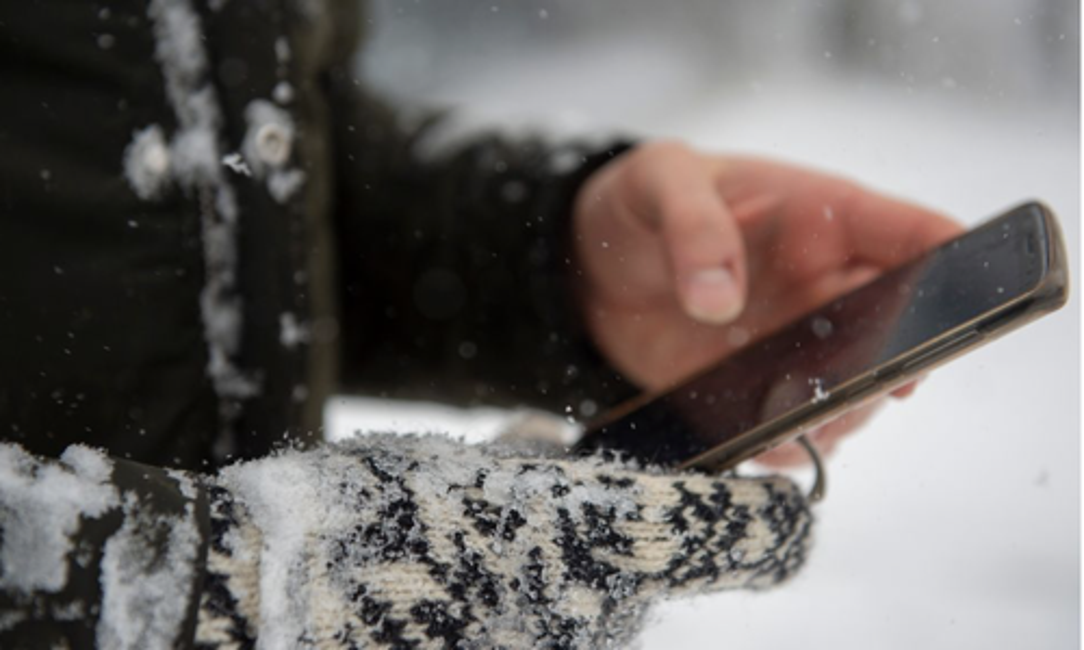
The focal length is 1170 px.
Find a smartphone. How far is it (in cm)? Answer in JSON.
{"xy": [848, 349], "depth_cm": 28.1}
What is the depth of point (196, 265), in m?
0.309
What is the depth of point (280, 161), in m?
0.316
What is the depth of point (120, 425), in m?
0.293
